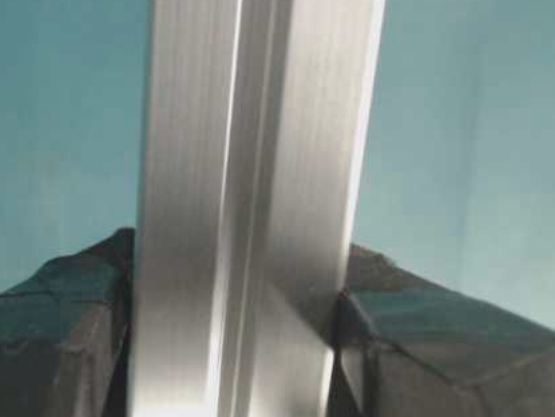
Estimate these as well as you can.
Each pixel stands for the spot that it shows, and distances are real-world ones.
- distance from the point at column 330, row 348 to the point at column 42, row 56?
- 0.339 meters.
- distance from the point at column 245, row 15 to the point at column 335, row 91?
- 0.015 meters.
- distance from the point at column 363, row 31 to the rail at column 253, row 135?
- 0.020 meters.
